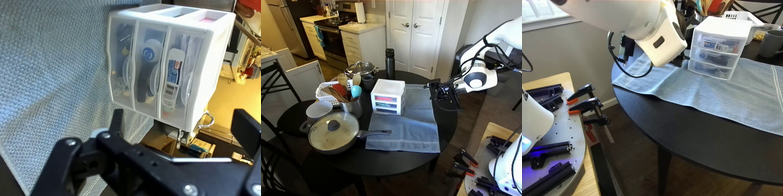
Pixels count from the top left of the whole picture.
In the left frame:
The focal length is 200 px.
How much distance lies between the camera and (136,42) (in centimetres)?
31.6

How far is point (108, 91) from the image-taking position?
39.4 centimetres

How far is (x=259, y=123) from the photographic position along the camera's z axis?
0.13 metres

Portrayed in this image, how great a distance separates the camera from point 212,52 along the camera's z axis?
291 millimetres

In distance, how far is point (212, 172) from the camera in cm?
8.6

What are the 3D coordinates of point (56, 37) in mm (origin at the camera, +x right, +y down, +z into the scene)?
(-93, -76, 258)

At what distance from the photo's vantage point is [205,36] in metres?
0.26

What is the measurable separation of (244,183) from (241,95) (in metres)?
4.12

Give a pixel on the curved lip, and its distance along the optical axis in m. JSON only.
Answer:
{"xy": [127, 72], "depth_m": 0.341}

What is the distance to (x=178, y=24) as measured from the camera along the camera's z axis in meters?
0.27

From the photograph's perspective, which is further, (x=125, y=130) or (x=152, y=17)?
(x=125, y=130)

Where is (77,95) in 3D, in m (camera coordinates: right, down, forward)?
(-0.084, -0.003, 0.319)

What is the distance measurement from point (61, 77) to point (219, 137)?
3.76 metres

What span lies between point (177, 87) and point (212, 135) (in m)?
3.66

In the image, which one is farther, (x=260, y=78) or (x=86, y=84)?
(x=260, y=78)

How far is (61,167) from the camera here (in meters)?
0.09

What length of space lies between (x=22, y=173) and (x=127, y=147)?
0.24m

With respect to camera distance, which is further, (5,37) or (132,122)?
(132,122)
